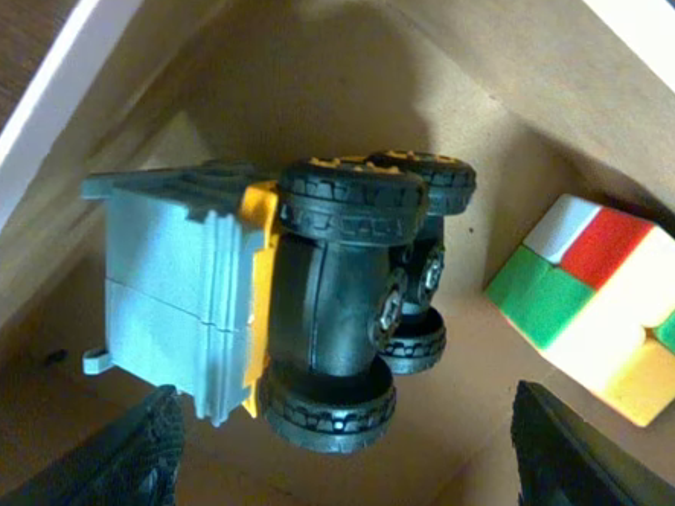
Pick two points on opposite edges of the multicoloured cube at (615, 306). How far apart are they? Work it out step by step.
Physical size: about 5.0 cm
Opposite edges: (561, 371), (674, 238)
Size in pixels = sqrt((674 - 561)^2 + (371 - 238)^2) = 175 px
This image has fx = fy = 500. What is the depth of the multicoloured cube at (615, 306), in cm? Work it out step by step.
Depth = focal length * physical size / size in pixels = 500 * 5.0 / 175 = 14.3 cm
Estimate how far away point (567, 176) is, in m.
0.18
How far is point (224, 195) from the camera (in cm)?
10.5
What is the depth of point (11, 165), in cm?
7.8
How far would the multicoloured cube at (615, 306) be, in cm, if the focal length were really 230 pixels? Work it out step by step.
Depth = focal length * physical size / size in pixels = 230 * 5.0 / 175 = 6.6 cm
